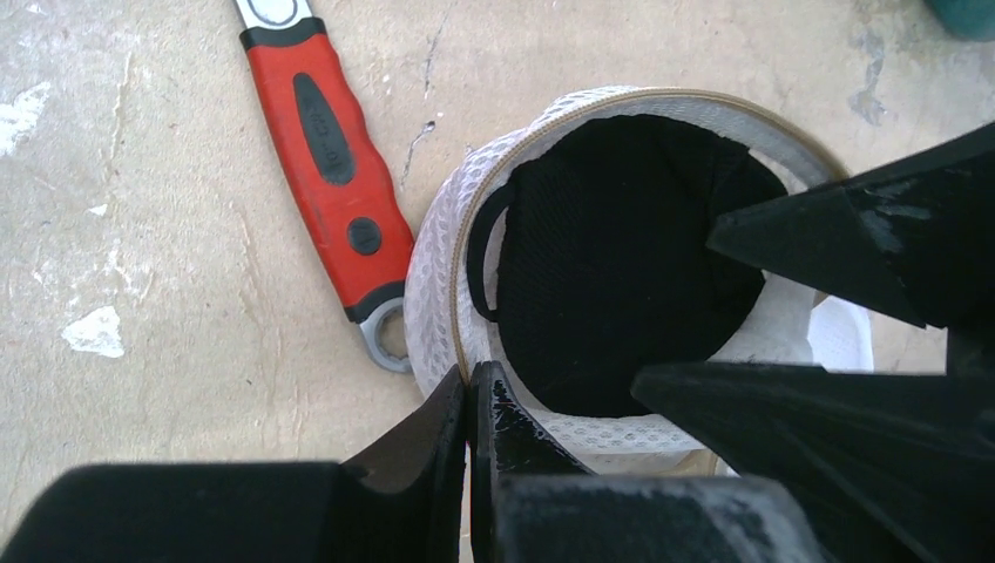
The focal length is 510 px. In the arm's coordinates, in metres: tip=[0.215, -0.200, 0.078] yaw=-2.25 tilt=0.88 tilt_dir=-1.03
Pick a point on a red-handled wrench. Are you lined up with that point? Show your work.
Red-handled wrench: pixel (329, 153)
Where the gripper would land if lowered straight down: (422, 342)
Error right in the picture ≈ -0.039 m
Error up in the picture ≈ 0.072 m
Picture right, in the arm's axes = (cos(yaw), sin(yaw)) = (cos(-2.25), sin(-2.25)) = (-0.628, -0.778)
Picture up, in the arm's axes = (-sin(yaw), cos(yaw)) = (0.778, -0.628)
Move = error right × picture right + error up × picture up = -0.039 × (-0.628, -0.778) + 0.072 × (0.778, -0.628) = (0.081, -0.015) m
Goal = tip + move = (0.215, -0.200) + (0.081, -0.015) = (0.296, -0.215) m
Length of the move = √(0.081² + (-0.015)²) = 0.082 m
Lined up (within 0.02 m)? 0.082 ≥ 0.02, so no
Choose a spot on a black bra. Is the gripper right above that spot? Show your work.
Black bra: pixel (622, 282)
Where the gripper would land if lowered straight down: (422, 342)
Error right in the picture ≈ 0.058 m
Error up in the picture ≈ 0.026 m
Picture right, in the arm's axes = (cos(yaw), sin(yaw)) = (cos(-2.25), sin(-2.25)) = (-0.628, -0.778)
Picture up, in the arm's axes = (-sin(yaw), cos(yaw)) = (0.778, -0.628)
Move = error right × picture right + error up × picture up = 0.058 × (-0.628, -0.778) + 0.026 × (0.778, -0.628) = (-0.016, -0.061) m
Goal = tip + move = (0.215, -0.200) + (-0.016, -0.061) = (0.199, -0.261) m
Length of the move = √((-0.016)² + (-0.061)²) = 0.063 m
Lined up (within 0.02 m)? 0.063 ≥ 0.02, so no
